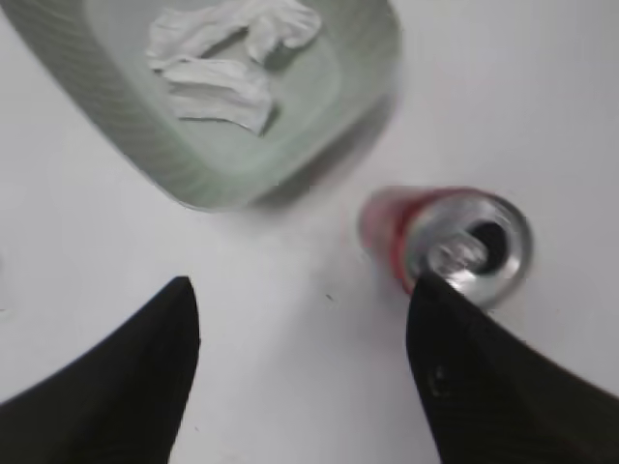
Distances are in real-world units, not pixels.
point-to-point distance pixel (199,68)–pixel (594,285) = 292 millimeters
range to pixel (199,68) = 299 millimeters
camera depth of pixel (221,333) = 317 millimeters
